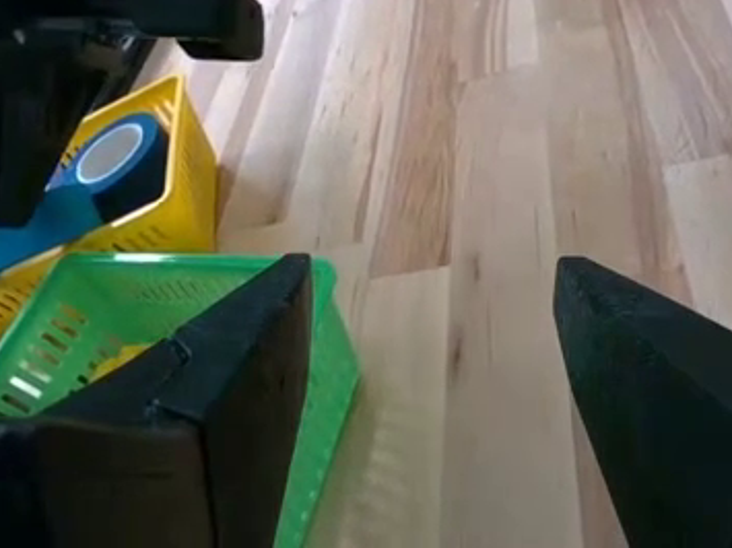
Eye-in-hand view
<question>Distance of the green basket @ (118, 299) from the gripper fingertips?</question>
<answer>23.5 cm</answer>
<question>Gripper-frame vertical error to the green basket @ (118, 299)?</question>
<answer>9.8 cm down</answer>
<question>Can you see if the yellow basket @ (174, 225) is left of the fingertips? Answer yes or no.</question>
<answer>yes</answer>
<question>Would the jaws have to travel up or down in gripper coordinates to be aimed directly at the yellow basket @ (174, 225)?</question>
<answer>down</answer>
